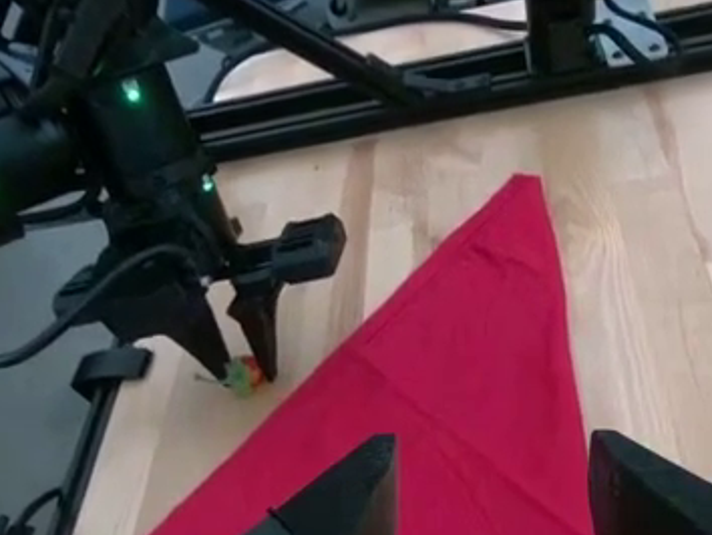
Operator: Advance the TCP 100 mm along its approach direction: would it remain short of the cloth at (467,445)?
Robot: Yes
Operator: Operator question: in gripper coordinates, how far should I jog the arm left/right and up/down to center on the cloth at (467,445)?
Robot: Right: 11 mm, down: 132 mm
